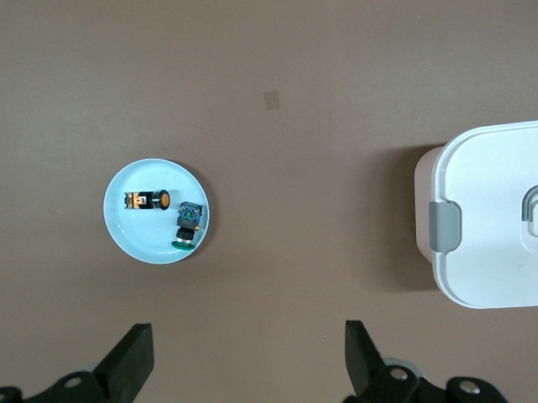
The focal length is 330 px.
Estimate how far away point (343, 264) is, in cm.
58.1
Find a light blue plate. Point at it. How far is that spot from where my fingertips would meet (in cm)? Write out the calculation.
Where the fingertips would meet: at (251, 328), depth ≈ 16.4 cm
Light blue plate: at (145, 232), depth ≈ 58.4 cm
Forward = object depth - fingertip depth = 58.4 - 16.4 = 42.0 cm
Right of the fingertips ≈ -21.7 cm
Down from the fingertips ≈ -1.2 cm
Distance = sqrt(forward^2 + right^2 + down^2) = sqrt(42.0^2 + (-21.7)^2 + (-1.2)^2) = 47.3 cm
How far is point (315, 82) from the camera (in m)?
0.54
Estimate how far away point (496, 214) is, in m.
0.40
